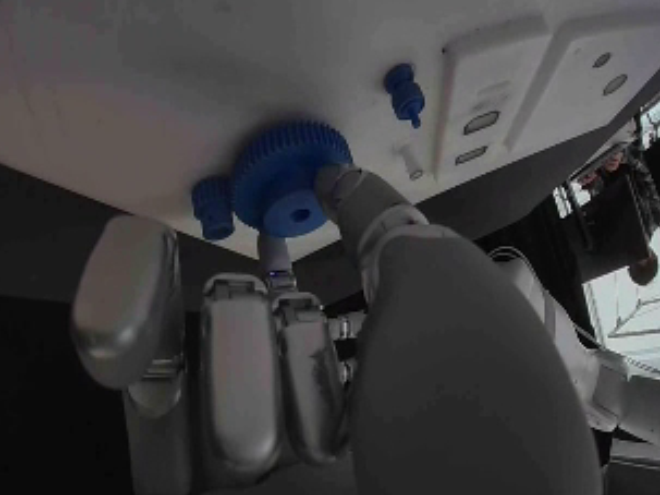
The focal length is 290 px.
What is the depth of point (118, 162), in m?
0.089
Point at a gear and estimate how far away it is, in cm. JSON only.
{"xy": [288, 179], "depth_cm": 12.5}
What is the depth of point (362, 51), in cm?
9.6
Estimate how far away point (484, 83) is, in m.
0.121
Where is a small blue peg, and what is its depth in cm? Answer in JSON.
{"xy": [404, 90], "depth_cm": 10.9}
